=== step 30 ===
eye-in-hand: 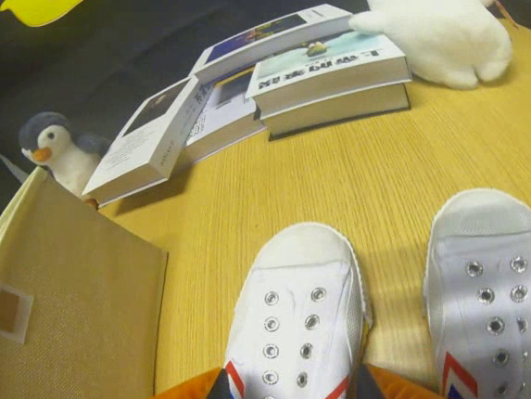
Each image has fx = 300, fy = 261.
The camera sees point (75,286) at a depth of 20.0 cm.
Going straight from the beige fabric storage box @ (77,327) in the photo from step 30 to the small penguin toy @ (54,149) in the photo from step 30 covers 38.1 cm.
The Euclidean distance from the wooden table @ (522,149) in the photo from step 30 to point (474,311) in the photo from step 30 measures 18.3 cm.
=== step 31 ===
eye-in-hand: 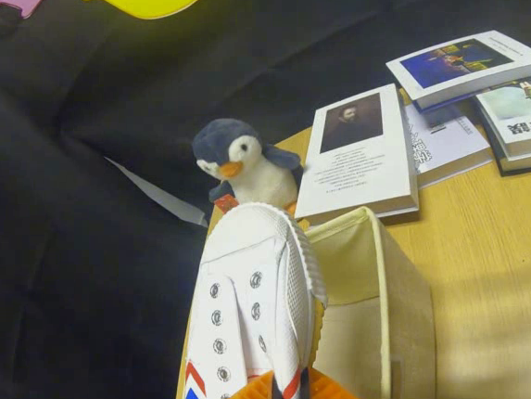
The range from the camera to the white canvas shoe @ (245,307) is 14.1 cm.
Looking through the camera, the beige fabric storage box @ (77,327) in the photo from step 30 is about 18.4 cm away.
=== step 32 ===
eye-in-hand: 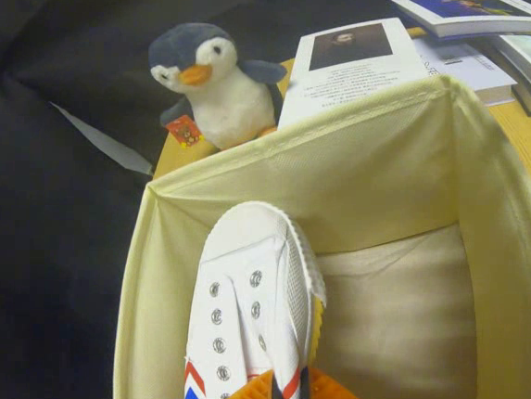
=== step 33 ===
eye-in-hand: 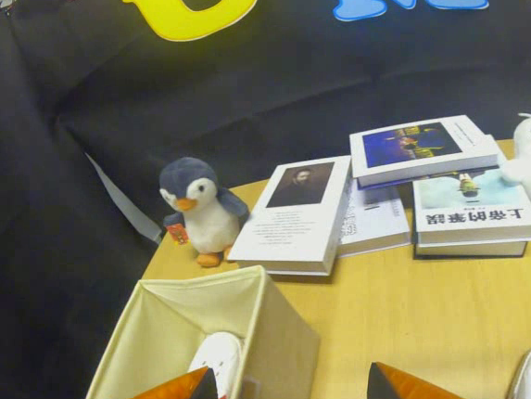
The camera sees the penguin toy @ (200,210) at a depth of 53.7 cm.
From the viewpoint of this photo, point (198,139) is 86.4 cm away.
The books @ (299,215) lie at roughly 49.2 cm from the camera.
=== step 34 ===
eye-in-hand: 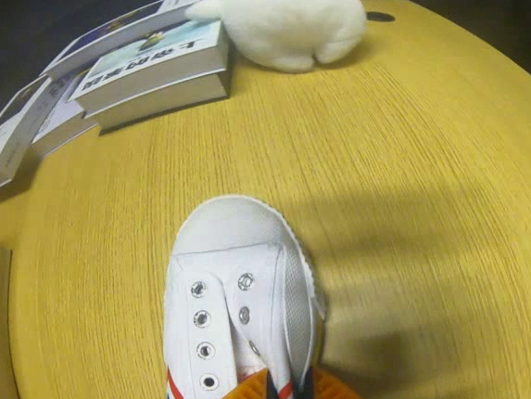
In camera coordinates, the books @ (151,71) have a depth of 25.8 cm.
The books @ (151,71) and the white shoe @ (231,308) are 25.6 cm apart.
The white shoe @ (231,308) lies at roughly 13.3 cm from the camera.
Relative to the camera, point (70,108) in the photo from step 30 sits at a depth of 72.4 cm.
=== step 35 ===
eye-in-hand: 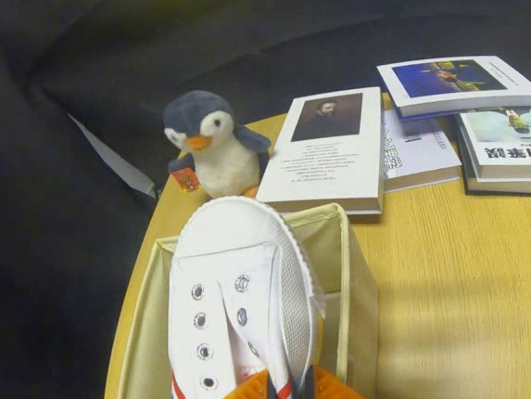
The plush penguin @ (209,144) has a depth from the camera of 44.0 cm.
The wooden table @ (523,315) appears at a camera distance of 21.5 cm.
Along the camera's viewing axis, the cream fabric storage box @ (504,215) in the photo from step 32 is 10.0 cm out.
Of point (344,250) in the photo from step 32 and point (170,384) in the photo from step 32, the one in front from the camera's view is point (170,384) in the photo from step 32.
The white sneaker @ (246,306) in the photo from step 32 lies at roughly 14.0 cm from the camera.
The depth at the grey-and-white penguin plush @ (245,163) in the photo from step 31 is 45.9 cm.
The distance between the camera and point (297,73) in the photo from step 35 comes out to 67.2 cm.
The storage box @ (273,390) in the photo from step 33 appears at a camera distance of 22.1 cm.
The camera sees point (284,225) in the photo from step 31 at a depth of 15.4 cm.
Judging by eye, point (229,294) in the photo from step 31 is 15.1 cm from the camera.
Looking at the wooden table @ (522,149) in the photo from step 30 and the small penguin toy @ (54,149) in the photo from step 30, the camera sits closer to the wooden table.
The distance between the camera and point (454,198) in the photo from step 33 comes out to 36.9 cm.
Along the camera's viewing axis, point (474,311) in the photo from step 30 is 11.1 cm out.
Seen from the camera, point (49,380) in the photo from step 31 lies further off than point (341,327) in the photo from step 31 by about 16.4 cm.
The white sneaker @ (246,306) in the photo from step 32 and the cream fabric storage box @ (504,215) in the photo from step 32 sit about 13.0 cm from each other.
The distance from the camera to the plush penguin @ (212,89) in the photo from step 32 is 34.9 cm.
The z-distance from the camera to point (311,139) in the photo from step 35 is 45.9 cm.
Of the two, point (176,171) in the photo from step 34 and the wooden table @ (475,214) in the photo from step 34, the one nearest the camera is the wooden table @ (475,214) in the photo from step 34.
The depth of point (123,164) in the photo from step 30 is 37.6 cm.
